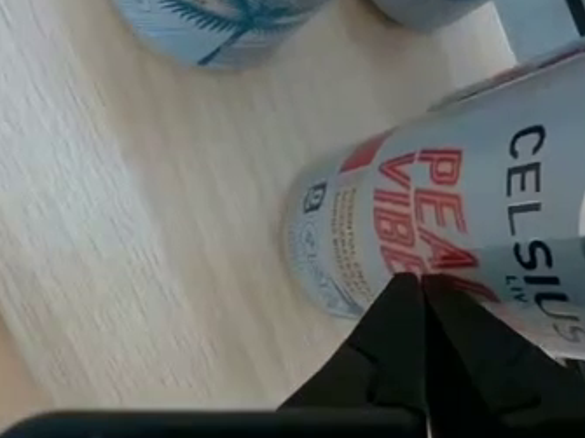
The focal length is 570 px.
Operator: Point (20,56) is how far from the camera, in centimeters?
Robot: 14.8 cm
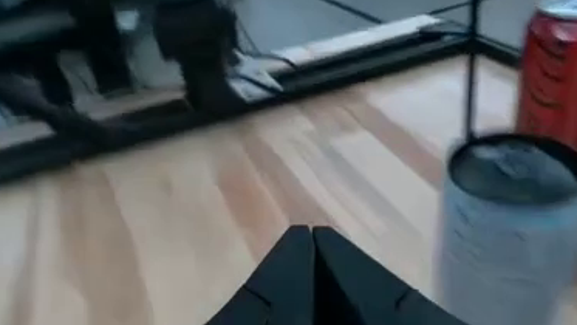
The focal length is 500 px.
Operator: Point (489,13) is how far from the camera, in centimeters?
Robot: 322.3 cm
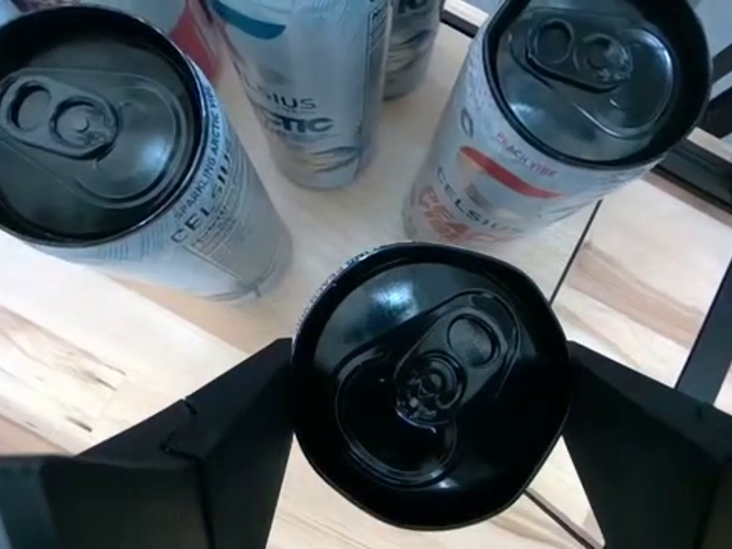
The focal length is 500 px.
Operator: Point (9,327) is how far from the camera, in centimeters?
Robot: 29.5 cm
